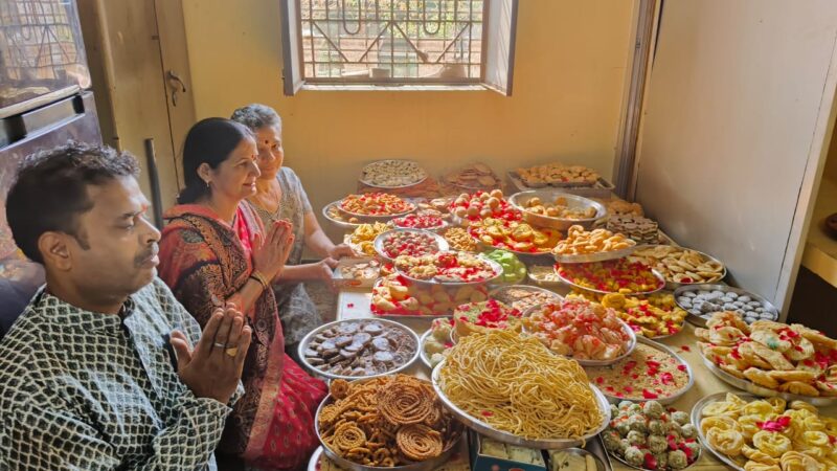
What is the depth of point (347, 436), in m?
2.109
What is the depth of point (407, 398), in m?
2.205
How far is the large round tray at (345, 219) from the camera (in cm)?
414.8
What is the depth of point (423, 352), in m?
2.664
